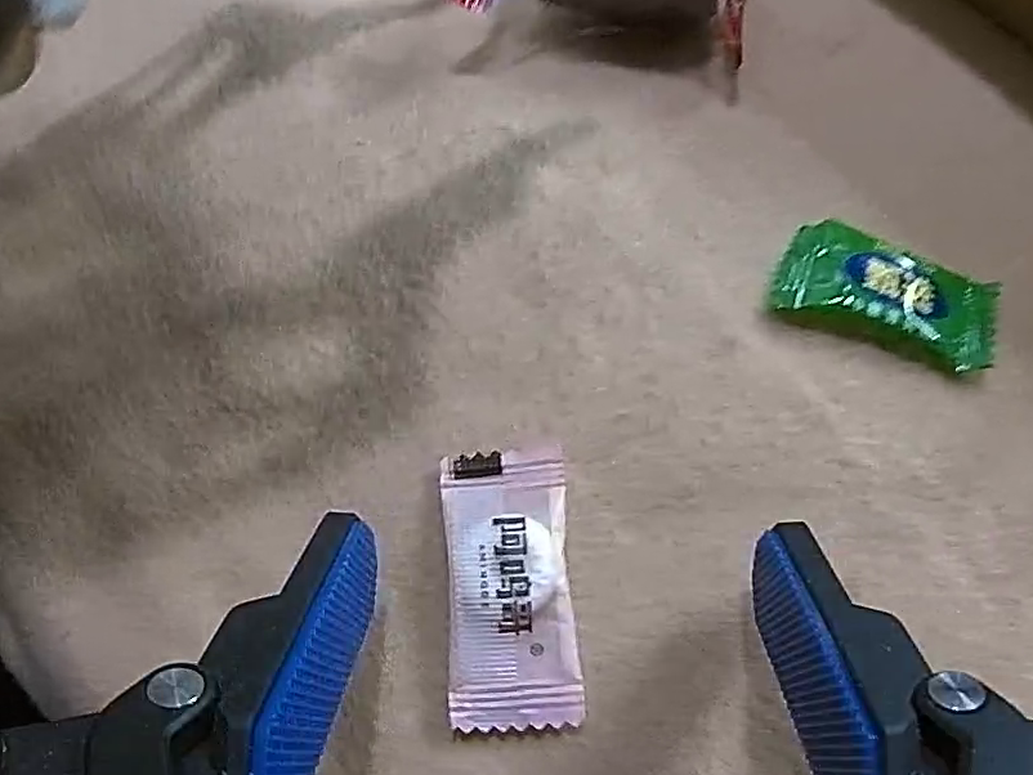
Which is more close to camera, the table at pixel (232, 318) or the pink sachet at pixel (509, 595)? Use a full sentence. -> The nearer to the camera, of the table at pixel (232, 318) and the pink sachet at pixel (509, 595), is the pink sachet.
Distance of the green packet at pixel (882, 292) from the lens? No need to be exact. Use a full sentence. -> The green packet at pixel (882, 292) appears at a camera distance of 15 centimetres.
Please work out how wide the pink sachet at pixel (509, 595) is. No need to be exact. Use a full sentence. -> A grasp on the pink sachet at pixel (509, 595) requires a jaw opening of about 2 centimetres.
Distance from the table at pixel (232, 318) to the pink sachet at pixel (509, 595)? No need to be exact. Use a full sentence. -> The straight-line distance between the pink sachet at pixel (509, 595) and the table at pixel (232, 318) is 9 centimetres.
